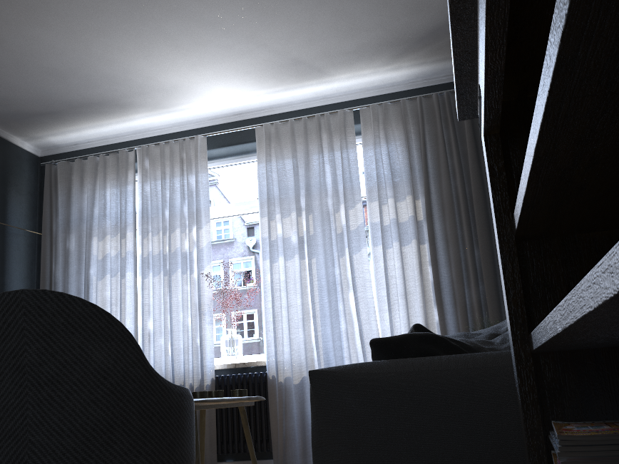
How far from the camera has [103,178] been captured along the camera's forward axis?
5.62 meters

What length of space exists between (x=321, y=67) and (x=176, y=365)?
8.54 ft

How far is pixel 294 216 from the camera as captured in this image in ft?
16.7

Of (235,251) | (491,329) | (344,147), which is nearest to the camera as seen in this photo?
(491,329)

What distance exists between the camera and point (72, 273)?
18.1 feet

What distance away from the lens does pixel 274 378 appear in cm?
481

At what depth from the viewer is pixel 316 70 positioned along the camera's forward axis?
497cm

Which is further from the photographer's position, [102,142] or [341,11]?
[102,142]

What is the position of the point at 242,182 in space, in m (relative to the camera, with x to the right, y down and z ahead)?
(-0.61, -0.45, 5.70)

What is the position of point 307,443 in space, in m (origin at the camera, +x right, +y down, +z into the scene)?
(-0.01, 1.56, 4.62)

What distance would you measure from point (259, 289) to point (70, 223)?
5.96ft

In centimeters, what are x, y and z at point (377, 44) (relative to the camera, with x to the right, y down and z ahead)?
(50, -137, 467)

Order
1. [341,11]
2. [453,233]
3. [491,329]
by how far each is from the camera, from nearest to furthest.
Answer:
[491,329], [341,11], [453,233]

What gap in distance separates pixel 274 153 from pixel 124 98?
1.30 metres

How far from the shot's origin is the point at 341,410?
55.5 inches

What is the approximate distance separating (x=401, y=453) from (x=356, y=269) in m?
3.44

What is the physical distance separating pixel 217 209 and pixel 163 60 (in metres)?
1.48

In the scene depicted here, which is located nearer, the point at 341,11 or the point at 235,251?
the point at 341,11

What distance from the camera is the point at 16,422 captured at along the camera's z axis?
1.42 meters

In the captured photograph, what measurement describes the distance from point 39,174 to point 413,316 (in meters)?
3.81

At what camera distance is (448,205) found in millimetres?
4736

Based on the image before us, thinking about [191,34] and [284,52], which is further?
[284,52]

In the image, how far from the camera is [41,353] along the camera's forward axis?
1437 millimetres
